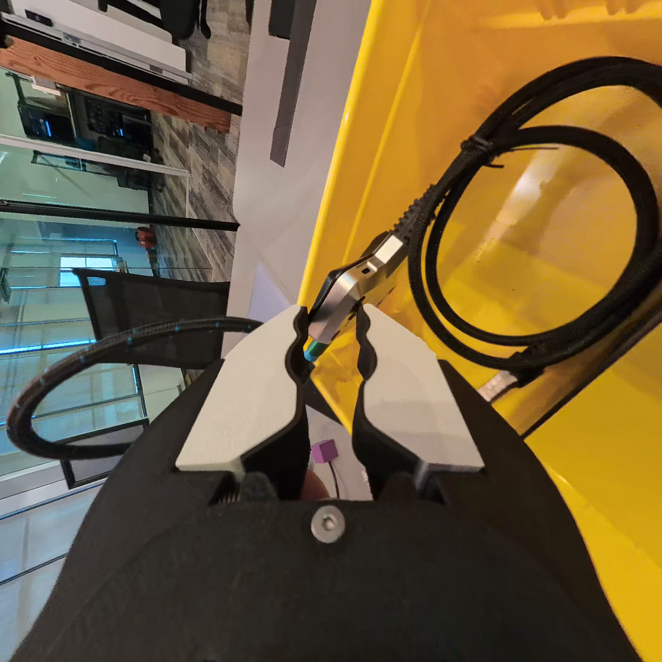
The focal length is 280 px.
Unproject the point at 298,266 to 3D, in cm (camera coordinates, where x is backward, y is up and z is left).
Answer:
(-39.2, 9.1, 4.6)

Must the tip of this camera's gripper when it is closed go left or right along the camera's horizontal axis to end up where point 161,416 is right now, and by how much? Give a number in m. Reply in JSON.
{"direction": "left", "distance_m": 0.044}

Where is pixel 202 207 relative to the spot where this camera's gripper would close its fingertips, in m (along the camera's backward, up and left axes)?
(-3.040, 1.402, 1.476)

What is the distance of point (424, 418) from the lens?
0.073 m

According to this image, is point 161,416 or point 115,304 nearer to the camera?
point 161,416

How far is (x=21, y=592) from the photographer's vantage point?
301.1cm

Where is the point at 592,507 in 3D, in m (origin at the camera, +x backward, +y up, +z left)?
(-0.154, -0.098, -0.145)

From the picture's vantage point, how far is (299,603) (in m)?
0.040

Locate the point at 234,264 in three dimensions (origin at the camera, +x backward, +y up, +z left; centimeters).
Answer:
(-62.1, 14.9, 21.6)

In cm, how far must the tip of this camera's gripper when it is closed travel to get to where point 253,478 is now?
9.5

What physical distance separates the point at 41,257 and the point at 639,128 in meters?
7.287

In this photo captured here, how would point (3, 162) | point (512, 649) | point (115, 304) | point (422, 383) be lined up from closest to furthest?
1. point (512, 649)
2. point (422, 383)
3. point (115, 304)
4. point (3, 162)

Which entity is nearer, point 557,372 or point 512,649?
point 512,649

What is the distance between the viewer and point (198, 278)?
12.262 feet

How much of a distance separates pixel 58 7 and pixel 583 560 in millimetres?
4151

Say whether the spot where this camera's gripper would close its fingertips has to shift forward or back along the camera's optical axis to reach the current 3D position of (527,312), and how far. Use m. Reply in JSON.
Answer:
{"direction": "forward", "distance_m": 0.031}

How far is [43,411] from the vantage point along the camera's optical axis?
421.3cm

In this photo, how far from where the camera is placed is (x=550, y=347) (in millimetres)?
131

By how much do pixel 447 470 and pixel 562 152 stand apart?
0.605ft

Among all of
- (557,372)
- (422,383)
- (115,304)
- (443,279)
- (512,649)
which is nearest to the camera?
(512,649)

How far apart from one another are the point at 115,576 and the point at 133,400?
232.95 inches

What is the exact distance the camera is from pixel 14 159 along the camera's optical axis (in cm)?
429.2

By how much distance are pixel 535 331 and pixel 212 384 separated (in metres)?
0.185

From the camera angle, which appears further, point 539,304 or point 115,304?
point 115,304

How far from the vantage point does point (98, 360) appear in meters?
0.112

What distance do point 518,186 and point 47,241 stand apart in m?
7.255

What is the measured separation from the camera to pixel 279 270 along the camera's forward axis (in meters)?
0.439
